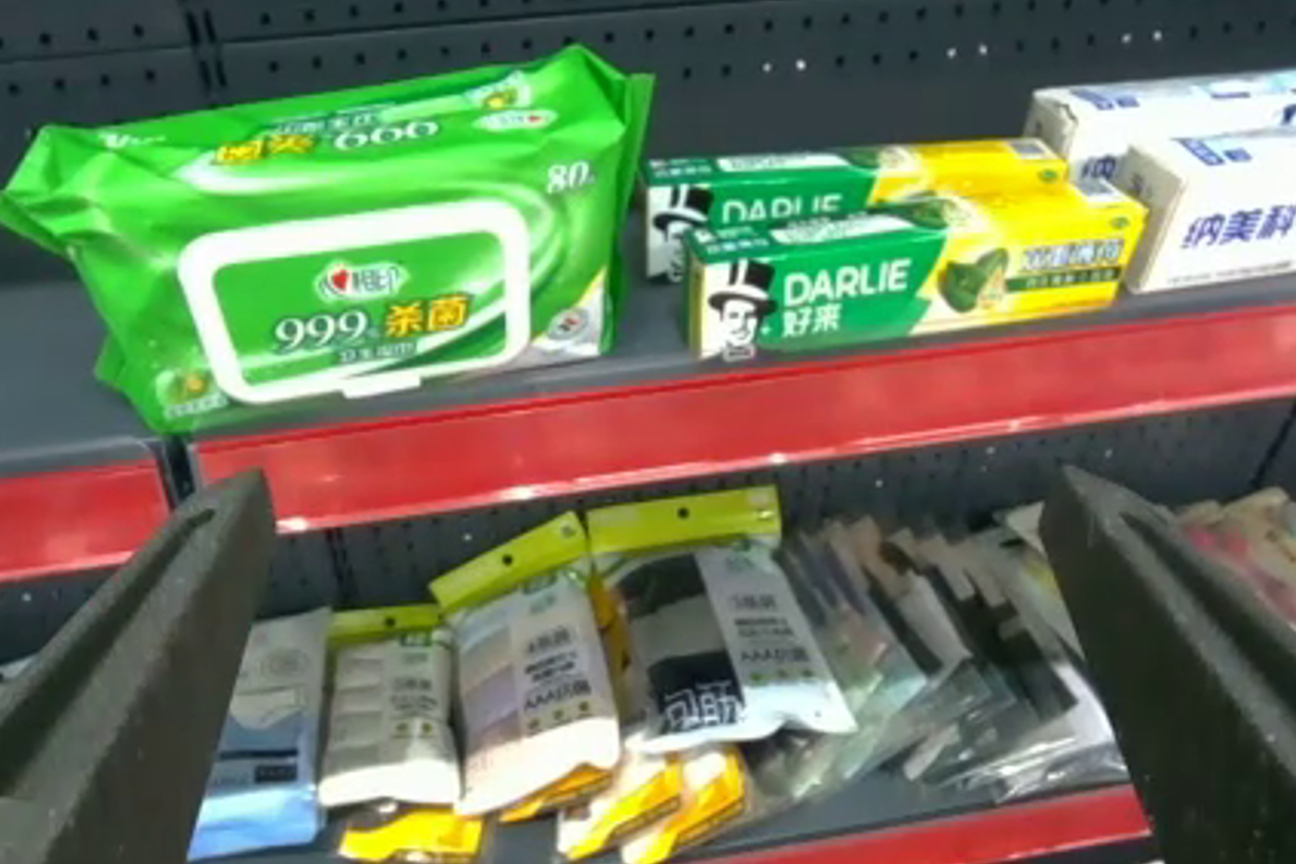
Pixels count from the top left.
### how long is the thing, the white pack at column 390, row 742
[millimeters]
167 mm

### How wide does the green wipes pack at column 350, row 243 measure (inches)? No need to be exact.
4 in

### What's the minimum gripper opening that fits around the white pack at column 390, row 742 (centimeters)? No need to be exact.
10 cm

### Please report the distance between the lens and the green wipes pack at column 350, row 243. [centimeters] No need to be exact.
35 cm

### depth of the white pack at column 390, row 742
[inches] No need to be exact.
32 in

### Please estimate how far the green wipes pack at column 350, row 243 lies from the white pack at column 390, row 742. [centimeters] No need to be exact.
54 cm

